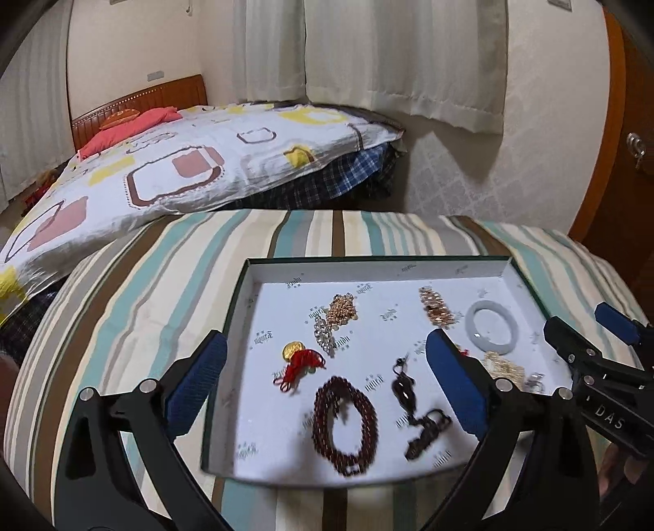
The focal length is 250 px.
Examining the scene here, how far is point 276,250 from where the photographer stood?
324 millimetres

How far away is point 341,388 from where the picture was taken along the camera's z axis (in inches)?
7.04

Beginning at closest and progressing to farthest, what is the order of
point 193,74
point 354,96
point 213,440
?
point 213,440 → point 354,96 → point 193,74

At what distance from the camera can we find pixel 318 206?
786 millimetres

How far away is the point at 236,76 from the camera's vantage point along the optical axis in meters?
1.251

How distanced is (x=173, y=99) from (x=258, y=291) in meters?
2.550

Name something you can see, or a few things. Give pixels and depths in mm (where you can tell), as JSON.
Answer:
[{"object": "dark red bead bracelet", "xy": [346, 425]}, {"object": "gold coin charm", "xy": [293, 348], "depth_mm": 212}, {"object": "tray", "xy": [380, 268], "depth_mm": 272}]

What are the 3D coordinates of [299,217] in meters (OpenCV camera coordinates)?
(-0.047, -0.078, 0.416)

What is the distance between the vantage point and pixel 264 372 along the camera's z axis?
200 millimetres

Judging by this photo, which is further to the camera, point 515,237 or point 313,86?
point 313,86

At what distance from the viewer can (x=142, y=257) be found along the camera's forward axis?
320 millimetres

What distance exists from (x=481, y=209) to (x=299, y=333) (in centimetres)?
84.7

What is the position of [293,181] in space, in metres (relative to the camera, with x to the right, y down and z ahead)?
(-0.094, -0.227, 0.665)

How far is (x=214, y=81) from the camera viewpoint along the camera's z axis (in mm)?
1717

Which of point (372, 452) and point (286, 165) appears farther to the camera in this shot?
point (286, 165)

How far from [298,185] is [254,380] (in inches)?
23.50

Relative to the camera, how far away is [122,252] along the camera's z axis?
1.084ft

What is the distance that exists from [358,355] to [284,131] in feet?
2.390
